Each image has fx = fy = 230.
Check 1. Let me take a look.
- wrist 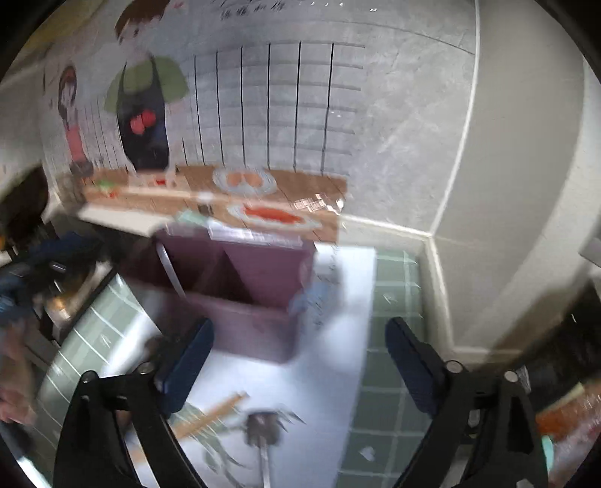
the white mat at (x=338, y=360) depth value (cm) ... 23.6
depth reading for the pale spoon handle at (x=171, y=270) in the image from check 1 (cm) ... 23.6
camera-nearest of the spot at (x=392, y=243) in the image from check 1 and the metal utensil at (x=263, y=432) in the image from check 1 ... metal utensil at (x=263, y=432) in the image from check 1
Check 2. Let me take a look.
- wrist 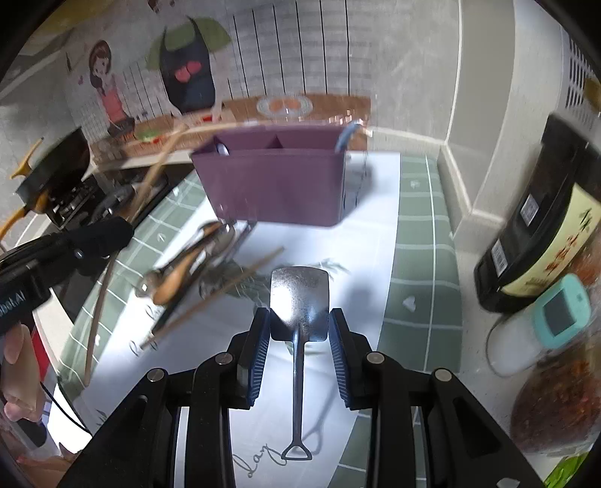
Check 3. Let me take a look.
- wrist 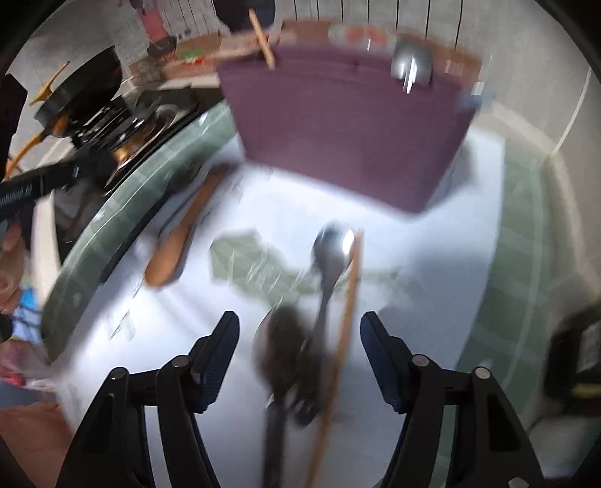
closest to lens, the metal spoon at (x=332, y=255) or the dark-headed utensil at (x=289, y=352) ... dark-headed utensil
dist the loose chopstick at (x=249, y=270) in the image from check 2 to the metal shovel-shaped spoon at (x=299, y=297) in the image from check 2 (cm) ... 14.6
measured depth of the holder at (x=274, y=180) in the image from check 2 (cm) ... 24.7
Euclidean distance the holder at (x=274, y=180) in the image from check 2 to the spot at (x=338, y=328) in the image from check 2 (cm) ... 19.3
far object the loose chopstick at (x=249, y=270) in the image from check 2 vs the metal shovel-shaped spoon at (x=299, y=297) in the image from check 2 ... loose chopstick
